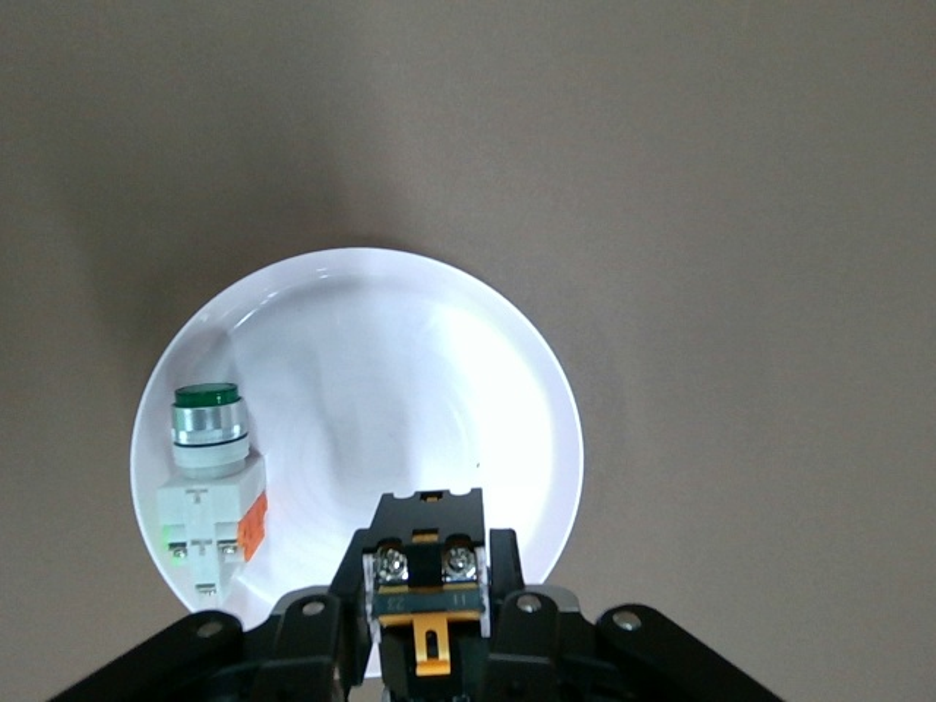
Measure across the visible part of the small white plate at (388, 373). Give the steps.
Physical size ≈ 17.9 cm
Edges: (130, 463), (571, 394)
Size in pixels = √((571 - 130)² + (463 - 394)²) = 446 px
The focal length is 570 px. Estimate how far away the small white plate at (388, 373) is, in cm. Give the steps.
Depth = focal length · physical size / size in pixels = 570 · 17.9 / 446 = 22.9 cm
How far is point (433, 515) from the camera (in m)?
0.143
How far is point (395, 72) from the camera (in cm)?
23.1
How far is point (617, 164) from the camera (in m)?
0.247
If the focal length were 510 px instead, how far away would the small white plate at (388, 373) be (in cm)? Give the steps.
Depth = focal length · physical size / size in pixels = 510 · 17.9 / 446 = 20.5 cm
